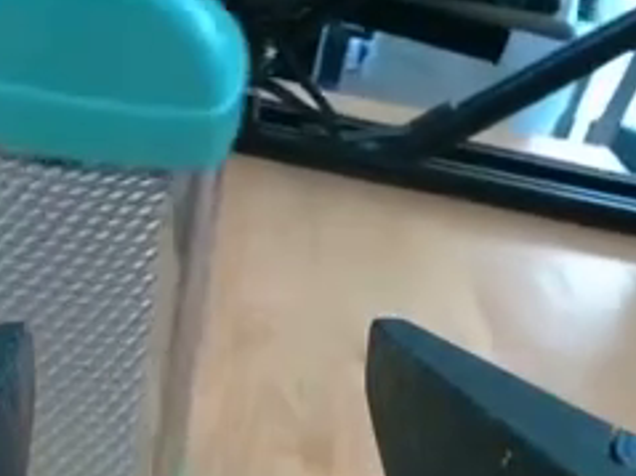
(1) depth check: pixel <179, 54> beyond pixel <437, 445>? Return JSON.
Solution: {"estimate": true}
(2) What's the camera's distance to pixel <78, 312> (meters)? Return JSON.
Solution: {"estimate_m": 0.202}
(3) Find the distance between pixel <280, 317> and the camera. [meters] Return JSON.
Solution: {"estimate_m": 0.466}
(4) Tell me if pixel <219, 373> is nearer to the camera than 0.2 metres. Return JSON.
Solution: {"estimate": false}
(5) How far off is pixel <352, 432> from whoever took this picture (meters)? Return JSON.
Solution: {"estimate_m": 0.404}
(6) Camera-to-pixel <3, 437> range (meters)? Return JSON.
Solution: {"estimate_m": 0.083}
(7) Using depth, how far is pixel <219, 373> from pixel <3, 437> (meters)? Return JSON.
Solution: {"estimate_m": 0.331}
